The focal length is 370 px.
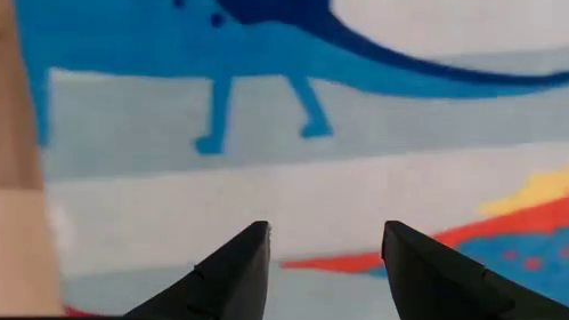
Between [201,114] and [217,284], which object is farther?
[201,114]

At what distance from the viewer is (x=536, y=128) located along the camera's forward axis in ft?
0.687

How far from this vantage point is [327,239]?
208mm

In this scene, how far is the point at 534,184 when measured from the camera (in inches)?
8.27

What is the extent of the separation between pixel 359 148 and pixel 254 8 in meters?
0.096

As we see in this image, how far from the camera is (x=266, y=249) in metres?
0.091

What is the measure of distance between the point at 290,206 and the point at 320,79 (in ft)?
0.239

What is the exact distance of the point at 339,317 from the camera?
20.9 cm

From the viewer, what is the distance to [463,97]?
0.685ft

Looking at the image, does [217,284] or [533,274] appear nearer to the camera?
[217,284]

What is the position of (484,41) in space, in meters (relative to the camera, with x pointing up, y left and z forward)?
(0.067, -0.114, 0.208)

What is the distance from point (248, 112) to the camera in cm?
20.7

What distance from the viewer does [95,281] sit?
20.4 cm

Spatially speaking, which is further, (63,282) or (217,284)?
(63,282)

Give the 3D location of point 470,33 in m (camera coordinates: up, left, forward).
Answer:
(0.072, -0.106, 0.208)

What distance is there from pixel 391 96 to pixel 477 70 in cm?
5.2

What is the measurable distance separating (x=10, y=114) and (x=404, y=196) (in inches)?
8.72

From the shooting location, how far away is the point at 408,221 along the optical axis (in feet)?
0.685

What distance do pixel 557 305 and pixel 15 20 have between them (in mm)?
257

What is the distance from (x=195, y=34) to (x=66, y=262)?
144mm

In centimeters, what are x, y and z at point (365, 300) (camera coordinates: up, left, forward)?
(-8.1, -4.7, 20.9)
